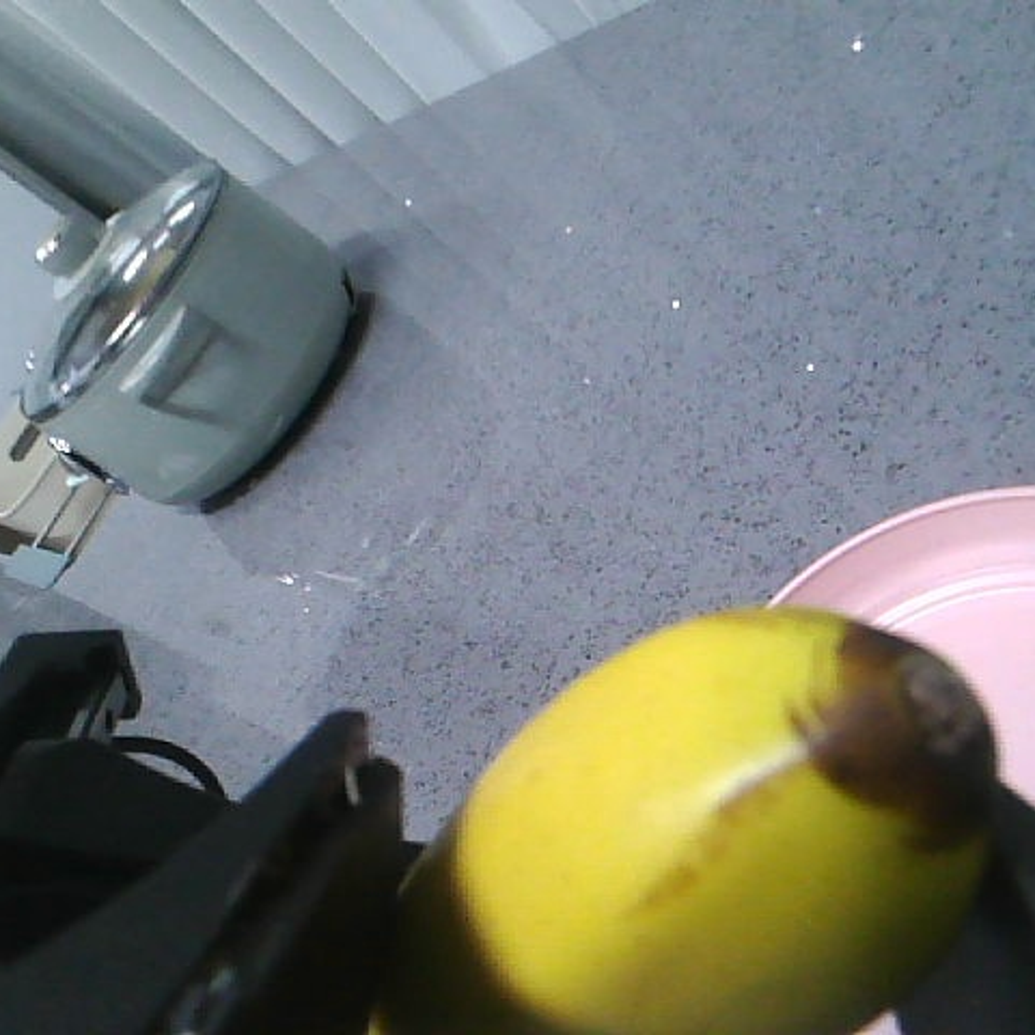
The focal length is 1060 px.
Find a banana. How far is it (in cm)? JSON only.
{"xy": [729, 835], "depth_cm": 7.1}
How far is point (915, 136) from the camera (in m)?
0.488
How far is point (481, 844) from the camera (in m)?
0.083
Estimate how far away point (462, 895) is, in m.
0.082
